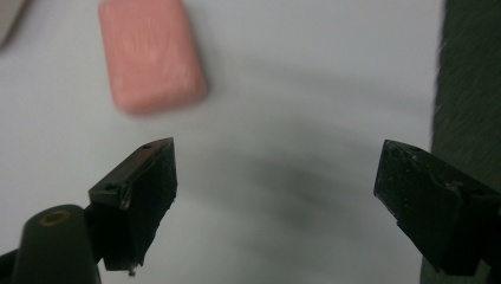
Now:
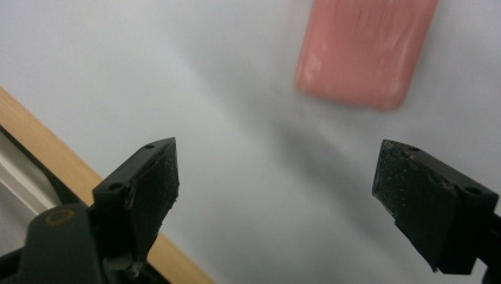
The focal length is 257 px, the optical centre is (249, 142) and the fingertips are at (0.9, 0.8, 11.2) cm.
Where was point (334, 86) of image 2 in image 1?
[139, 88]
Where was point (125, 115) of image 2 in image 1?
out of view
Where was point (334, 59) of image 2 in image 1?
[129, 71]
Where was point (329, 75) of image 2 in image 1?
[130, 82]
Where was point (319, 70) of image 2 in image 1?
[122, 83]
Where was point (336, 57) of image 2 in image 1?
[130, 69]
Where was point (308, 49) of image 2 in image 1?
[110, 74]
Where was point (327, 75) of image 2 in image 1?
[130, 82]
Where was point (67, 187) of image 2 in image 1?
out of view
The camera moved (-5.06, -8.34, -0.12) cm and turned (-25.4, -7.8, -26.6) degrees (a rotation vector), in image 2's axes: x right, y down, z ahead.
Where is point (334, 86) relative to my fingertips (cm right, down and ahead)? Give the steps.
In image 1: (139, 88)
Lens distortion: small
With the camera's turn undone = (139, 88) rotated by (25.4, 7.8, 26.6) degrees = (227, -94)
Parallax in y = -94 - 86 = -180 px
Pixels from centre = -94 - 142 = -236 px
Depth = (focal length * move down - pixels from centre * move ahead) / parallax = (257 * (-8.34) - (-236) * (-0.12)) / (-180) = (-2143.38 - 28.32) / (-180) = -2171.7 / (-180) = 12.1 cm
Right of the camera = (x - centre x) * depth / focal length = (334 - 249) * 12.1 / 257 = 4.0 cm
Down from the camera = (y - centre y) * depth / focal length = (86 - 142) * 12.1 / 257 = -2.6 cm
From the fingertips = (right, down, depth) - fingertips = (4.0, -2.6, 12.1) - (0.9, 0.8, 11.2) = (3.1, -3.4, 0.9) cm
Between the fingers? no
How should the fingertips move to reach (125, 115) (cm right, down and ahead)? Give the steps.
In image 1: out of view, so can't triangulate
Depth by eye: about 17.2 cm
Right of the camera = (x - centre x) * depth / focal length = (125 - 249) * 17.2 / 257 = -8.3 cm
Down from the camera = (y - centre y) * depth / focal length = (115 - 142) * 17.2 / 257 = -1.8 cm
From the fingertips = (right, down, depth) - fingertips = (-8.3, -1.8, 17.2) - (0.9, 0.8, 11.2) = (-9.2, -2.6, 6.0) cm
Between the fingers? no
